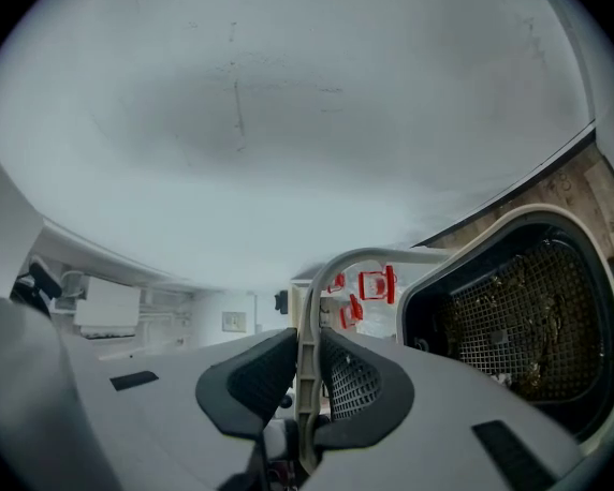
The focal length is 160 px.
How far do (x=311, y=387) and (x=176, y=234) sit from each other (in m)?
0.746

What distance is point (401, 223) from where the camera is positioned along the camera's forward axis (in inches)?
22.46

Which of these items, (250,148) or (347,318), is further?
(347,318)

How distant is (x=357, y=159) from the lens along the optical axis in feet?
0.990

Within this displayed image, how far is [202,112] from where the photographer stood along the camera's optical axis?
0.185m

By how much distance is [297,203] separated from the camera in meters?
0.444

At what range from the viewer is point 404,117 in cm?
20.6

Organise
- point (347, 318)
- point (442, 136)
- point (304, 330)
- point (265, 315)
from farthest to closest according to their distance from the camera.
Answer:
point (265, 315) > point (347, 318) > point (442, 136) > point (304, 330)

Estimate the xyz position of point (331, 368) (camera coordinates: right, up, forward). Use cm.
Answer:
(1.5, -7.5, 8.5)

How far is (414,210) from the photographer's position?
0.485 metres

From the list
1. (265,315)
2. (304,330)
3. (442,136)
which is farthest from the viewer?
(265,315)

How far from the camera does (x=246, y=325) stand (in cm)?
277.9

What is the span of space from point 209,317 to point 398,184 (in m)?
3.555

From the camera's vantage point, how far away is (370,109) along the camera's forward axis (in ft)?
0.664

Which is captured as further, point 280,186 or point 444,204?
point 444,204

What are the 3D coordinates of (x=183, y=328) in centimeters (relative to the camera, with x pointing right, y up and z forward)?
(-238.2, -159.3, 246.2)

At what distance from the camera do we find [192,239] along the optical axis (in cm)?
62.8

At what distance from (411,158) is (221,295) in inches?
134.35

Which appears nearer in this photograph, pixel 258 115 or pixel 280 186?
pixel 258 115

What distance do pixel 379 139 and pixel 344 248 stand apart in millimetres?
593

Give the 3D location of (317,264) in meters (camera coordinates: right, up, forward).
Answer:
(0.070, -0.128, 1.094)

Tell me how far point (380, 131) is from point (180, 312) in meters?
3.688

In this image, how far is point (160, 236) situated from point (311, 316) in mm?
809
